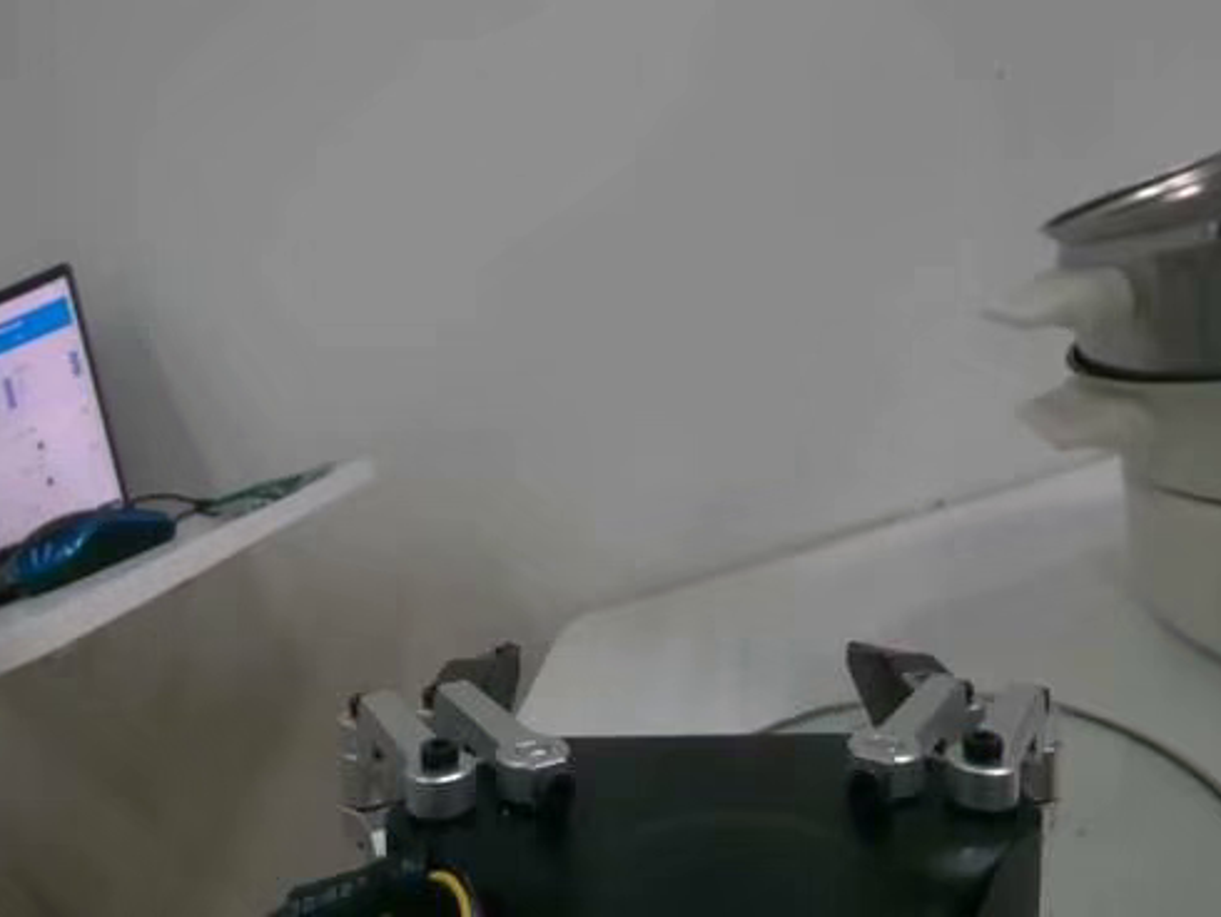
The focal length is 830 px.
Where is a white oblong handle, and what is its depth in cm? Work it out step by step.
Pixel: (1075, 300)
Endpoints: (997, 305), (1131, 298)
Span in the image = √((1131 − 997)² + (305 − 298)²) = 134 px
Actual span ≈ 5.7 cm
Depth = focal length × actual span ÷ span in the image = 830 × 5.7 ÷ 134 = 35.3 cm
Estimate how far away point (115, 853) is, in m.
0.946
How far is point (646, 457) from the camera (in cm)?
74.5
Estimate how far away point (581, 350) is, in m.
0.732
